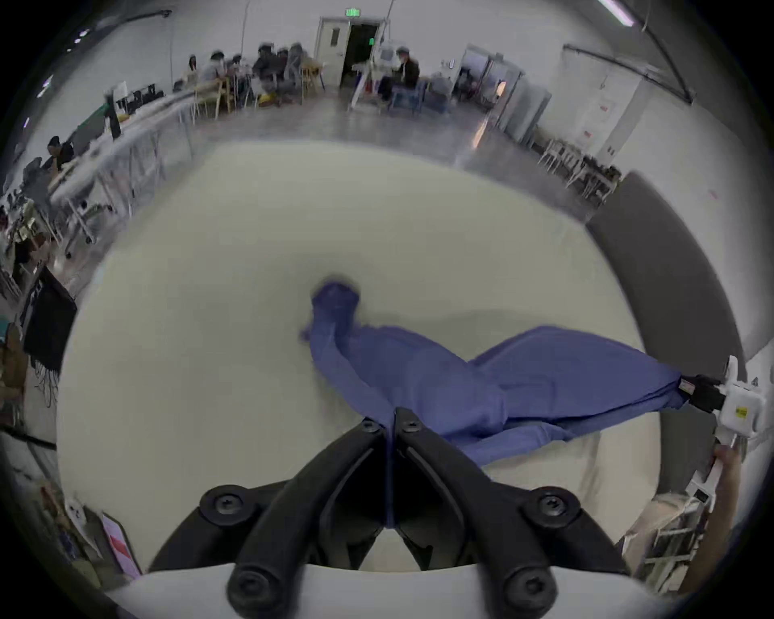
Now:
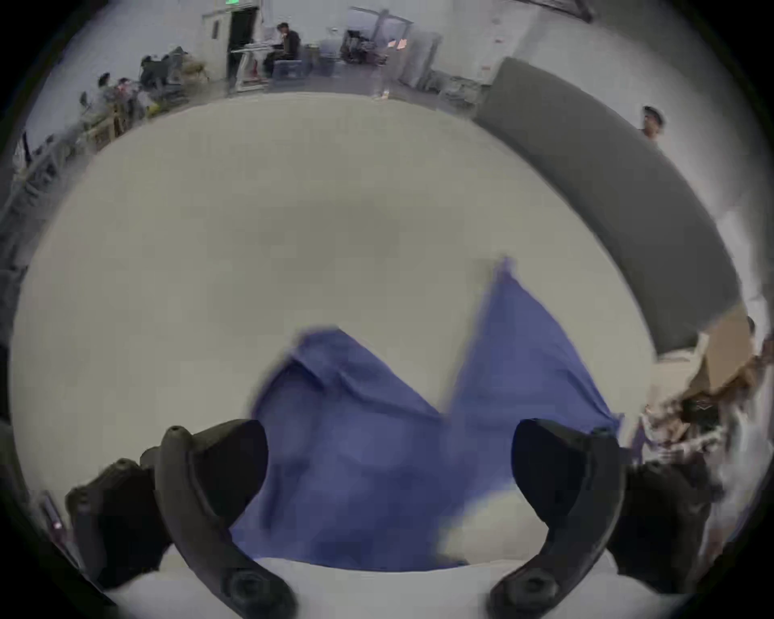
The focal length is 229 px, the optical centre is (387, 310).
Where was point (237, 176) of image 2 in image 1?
[393, 296]
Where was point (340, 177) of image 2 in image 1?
[487, 331]
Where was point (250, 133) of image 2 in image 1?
[391, 207]
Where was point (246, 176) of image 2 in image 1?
[403, 300]
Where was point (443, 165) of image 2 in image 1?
[559, 311]
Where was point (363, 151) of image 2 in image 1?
[503, 286]
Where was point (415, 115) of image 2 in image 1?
[535, 210]
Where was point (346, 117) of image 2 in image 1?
[481, 208]
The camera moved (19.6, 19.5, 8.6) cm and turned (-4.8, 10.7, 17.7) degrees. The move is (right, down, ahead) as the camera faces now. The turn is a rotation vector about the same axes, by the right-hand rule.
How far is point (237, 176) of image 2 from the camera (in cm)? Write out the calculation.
Same point in image 1: (393, 296)
Lens distortion: too large to triangulate
Estimated depth ≈ 31.5 cm
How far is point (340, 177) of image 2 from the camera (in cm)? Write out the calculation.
Same point in image 1: (487, 331)
Lens distortion: too large to triangulate
Estimated depth ≈ 36.2 cm
